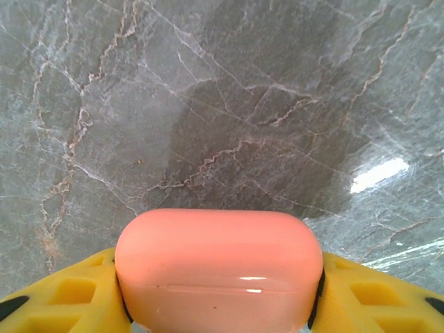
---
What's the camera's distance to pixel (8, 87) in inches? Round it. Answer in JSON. {"result_in": 4}
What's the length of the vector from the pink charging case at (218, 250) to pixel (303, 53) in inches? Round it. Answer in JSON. {"result_in": 2}
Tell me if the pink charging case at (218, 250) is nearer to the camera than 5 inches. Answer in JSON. {"result": true}
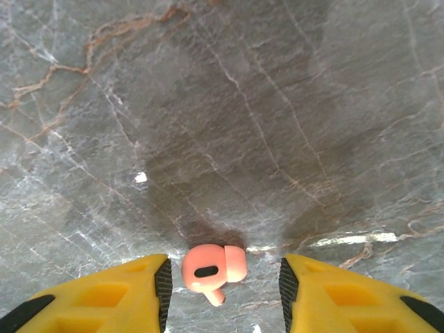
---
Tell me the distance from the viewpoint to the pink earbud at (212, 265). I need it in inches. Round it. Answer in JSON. {"result_in": 3}
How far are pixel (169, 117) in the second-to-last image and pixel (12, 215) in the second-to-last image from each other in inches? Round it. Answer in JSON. {"result_in": 4}
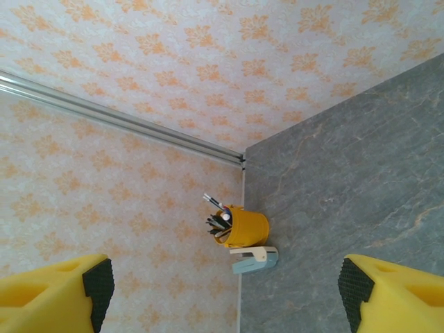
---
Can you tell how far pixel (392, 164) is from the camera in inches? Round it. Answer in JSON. {"result_in": 19}
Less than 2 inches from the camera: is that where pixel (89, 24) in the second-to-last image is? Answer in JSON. {"result": false}
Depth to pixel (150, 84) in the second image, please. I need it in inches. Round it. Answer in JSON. {"result_in": 3}
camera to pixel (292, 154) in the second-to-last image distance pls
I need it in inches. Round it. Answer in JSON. {"result_in": 3}
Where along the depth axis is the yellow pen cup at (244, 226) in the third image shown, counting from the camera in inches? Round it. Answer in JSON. {"result_in": 26}
